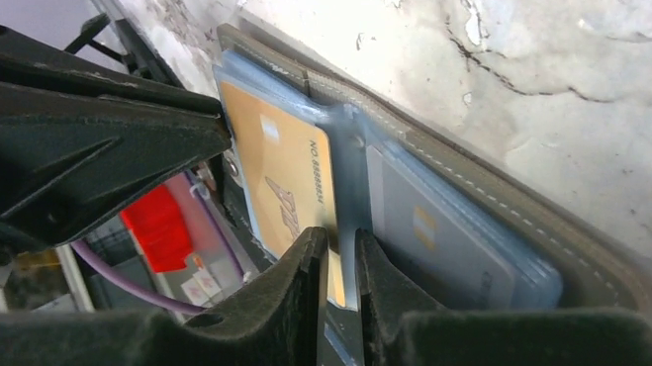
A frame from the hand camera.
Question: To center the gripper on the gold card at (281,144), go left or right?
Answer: My answer: left.

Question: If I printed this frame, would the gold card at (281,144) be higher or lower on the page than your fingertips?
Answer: The gold card at (281,144) is higher in the frame.

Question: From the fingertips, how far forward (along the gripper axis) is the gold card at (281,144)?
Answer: 1.8 cm.

